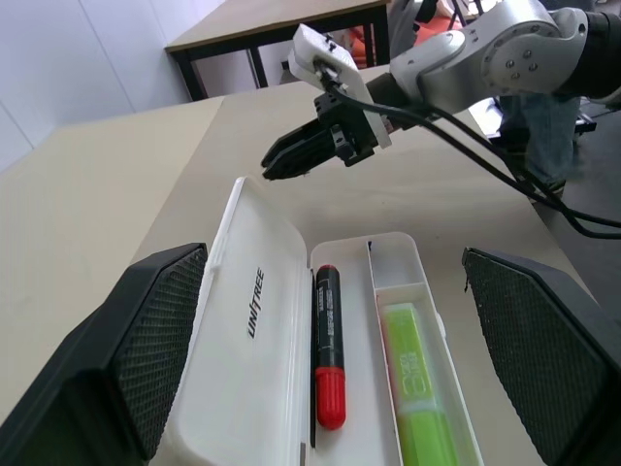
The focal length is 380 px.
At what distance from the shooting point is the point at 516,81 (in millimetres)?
272

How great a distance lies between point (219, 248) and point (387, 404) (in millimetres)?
140

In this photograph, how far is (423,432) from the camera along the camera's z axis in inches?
7.86

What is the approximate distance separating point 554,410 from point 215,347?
14.7 centimetres

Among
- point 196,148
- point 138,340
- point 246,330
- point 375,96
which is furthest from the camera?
point 196,148

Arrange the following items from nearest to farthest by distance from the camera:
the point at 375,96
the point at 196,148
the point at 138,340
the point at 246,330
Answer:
the point at 138,340 < the point at 246,330 < the point at 375,96 < the point at 196,148

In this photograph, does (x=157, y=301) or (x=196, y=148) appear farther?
(x=196, y=148)

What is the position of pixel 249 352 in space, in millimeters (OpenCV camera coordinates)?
(-32, 64, 206)

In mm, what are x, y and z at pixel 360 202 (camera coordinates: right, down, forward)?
(53, -33, 395)

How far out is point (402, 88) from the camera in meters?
0.299

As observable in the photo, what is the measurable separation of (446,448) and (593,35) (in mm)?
279

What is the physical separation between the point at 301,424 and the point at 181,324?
0.535ft

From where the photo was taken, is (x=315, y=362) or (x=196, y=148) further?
(x=196, y=148)

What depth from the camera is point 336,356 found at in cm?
24.3

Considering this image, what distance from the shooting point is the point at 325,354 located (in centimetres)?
24.3

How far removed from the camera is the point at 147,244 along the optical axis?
440 mm

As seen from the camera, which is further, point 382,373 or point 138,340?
point 382,373

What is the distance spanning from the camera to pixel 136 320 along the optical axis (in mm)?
63

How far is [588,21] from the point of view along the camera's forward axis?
0.831 ft

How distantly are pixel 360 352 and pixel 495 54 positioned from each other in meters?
0.226

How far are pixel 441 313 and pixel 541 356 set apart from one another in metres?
0.215

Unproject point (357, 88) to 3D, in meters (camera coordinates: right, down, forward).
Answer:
(0.035, -0.105, 0.275)

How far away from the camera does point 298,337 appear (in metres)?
0.256
